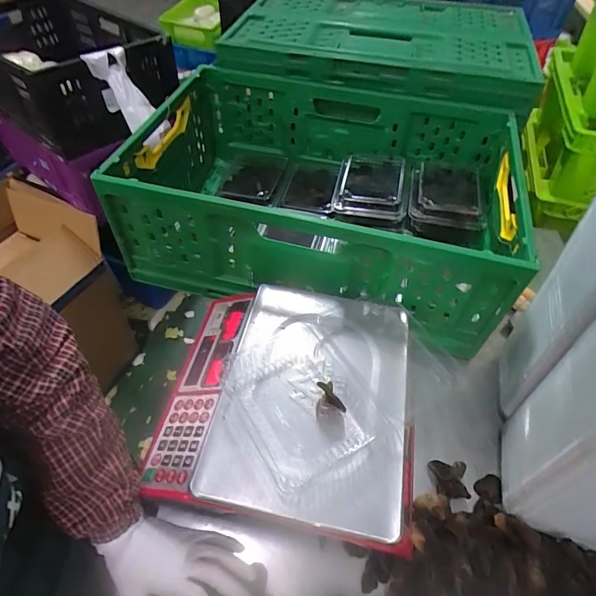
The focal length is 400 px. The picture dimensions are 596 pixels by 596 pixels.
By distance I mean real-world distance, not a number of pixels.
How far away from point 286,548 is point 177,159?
2.510 ft

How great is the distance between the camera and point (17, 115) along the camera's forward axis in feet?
4.089

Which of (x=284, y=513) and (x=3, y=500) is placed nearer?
(x=3, y=500)

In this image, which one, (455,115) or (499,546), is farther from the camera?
(455,115)

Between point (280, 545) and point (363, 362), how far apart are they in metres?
0.246

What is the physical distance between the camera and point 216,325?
2.028 ft

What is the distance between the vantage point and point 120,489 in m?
0.435

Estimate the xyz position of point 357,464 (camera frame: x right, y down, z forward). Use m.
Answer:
(0.065, 0.183, 0.445)

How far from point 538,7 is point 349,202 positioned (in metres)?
1.266

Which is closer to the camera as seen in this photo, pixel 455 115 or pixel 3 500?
pixel 3 500

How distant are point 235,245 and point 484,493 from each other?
481 mm

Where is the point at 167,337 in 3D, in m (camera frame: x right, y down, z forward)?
(-0.519, 0.156, 1.600)

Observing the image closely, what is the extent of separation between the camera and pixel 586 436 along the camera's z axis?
35.2cm

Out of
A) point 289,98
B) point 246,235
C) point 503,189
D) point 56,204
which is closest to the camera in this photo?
point 246,235

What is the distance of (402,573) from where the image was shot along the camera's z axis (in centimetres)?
45.8

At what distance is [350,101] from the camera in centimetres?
76.2

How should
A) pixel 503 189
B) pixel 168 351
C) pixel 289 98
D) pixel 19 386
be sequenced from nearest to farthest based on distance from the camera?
pixel 19 386, pixel 503 189, pixel 289 98, pixel 168 351

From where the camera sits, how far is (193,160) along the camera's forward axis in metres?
0.904

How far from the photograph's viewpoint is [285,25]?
82.2cm

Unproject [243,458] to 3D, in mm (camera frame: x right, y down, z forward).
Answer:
(-60, 177, 444)

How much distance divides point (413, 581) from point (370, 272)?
377 mm

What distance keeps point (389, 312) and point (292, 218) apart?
19.5cm

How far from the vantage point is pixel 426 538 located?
46.0cm
